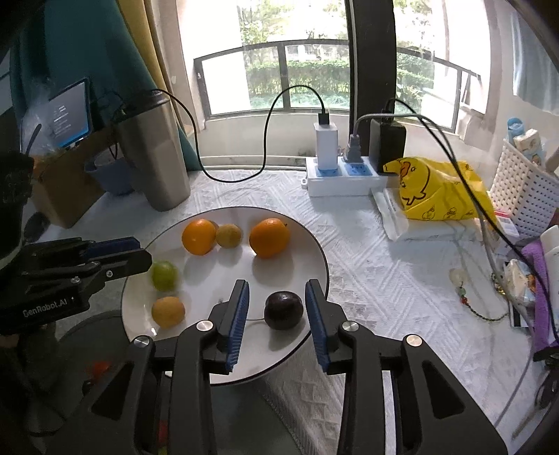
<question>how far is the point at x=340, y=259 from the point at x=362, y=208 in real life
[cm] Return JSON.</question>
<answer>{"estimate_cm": 8.8}</answer>
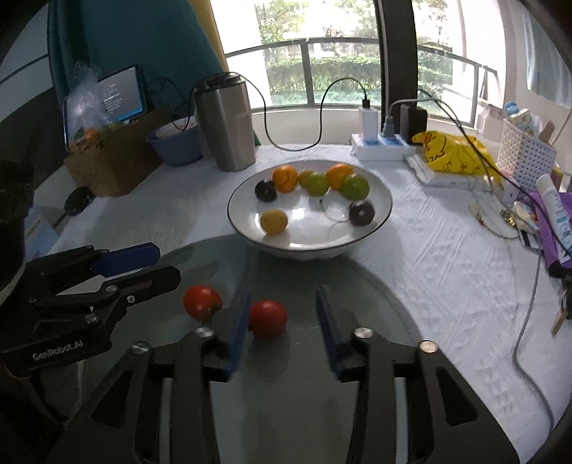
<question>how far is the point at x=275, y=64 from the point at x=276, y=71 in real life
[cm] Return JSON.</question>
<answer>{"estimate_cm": 7.0}</answer>
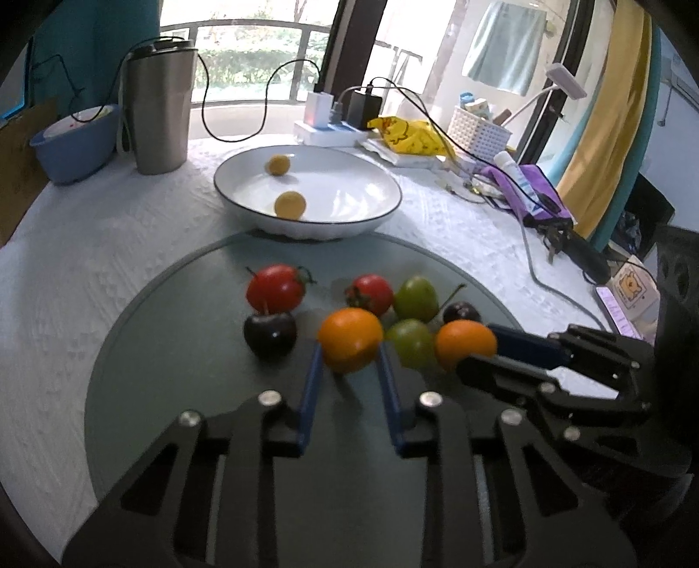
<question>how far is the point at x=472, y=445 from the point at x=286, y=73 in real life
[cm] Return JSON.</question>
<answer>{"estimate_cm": 211.8}</answer>
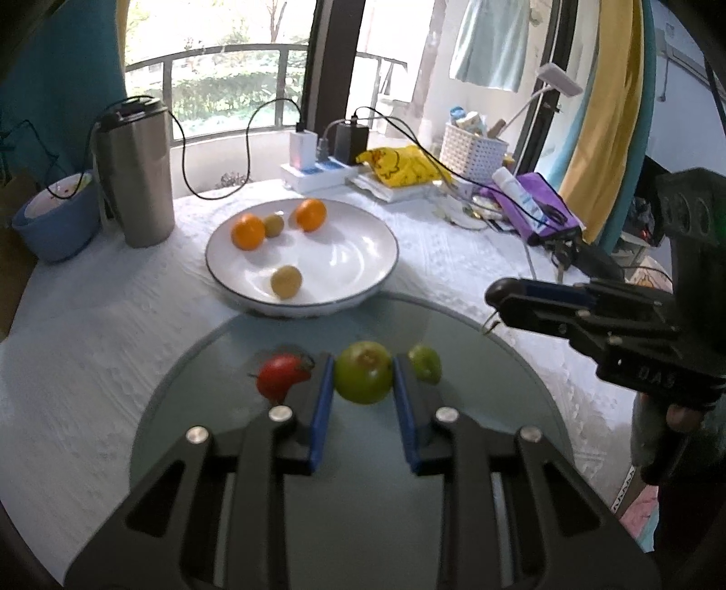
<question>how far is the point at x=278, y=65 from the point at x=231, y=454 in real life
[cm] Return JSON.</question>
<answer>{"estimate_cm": 206.2}</answer>
